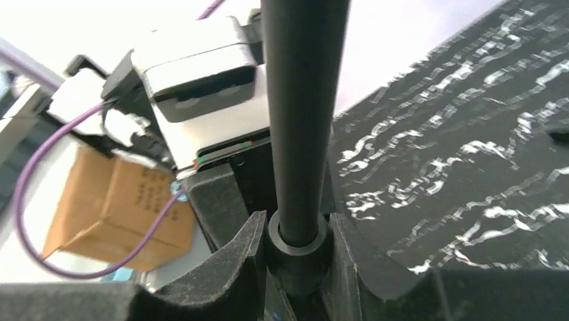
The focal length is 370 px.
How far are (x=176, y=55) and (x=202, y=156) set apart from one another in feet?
0.170

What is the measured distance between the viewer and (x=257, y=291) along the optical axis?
93mm

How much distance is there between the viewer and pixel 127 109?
0.717 feet

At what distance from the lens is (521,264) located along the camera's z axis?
1.196ft

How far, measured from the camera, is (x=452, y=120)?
0.536m

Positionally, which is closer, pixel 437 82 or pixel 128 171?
pixel 437 82

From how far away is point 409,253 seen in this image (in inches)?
18.18

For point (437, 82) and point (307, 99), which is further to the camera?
point (437, 82)

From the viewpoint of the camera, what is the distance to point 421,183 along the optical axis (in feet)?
1.674

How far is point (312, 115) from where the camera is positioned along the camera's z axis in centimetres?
7.8

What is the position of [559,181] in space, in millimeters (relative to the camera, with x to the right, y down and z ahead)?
(306, 23, 385)

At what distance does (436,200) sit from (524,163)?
0.115 metres

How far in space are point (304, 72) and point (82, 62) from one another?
1.522 ft

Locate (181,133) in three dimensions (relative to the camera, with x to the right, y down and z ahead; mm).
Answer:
(-48, -13, 176)

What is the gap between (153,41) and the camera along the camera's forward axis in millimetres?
140

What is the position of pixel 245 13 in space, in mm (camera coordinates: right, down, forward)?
(-15, -59, 148)

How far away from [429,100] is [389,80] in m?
0.122

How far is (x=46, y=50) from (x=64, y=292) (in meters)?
0.797

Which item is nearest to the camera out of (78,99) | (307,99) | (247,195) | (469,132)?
(307,99)

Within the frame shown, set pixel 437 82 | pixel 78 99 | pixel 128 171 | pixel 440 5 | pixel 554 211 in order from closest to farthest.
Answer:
pixel 554 211 → pixel 78 99 → pixel 437 82 → pixel 440 5 → pixel 128 171

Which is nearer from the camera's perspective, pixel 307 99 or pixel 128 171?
pixel 307 99

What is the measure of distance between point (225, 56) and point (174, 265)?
2.857 feet

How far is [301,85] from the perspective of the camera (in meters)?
0.072
